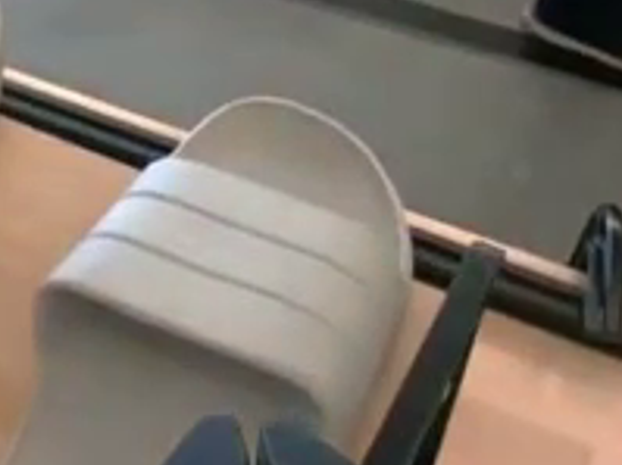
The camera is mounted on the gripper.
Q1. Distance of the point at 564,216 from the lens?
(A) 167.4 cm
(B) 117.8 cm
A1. A

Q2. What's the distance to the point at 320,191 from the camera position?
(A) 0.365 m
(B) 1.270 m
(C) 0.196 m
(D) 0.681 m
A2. A

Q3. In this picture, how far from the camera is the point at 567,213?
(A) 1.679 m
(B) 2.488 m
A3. A

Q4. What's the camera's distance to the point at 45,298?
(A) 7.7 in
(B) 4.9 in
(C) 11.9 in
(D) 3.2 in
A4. C

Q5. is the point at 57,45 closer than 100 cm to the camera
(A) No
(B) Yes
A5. A

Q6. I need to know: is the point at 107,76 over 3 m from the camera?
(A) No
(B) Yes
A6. A

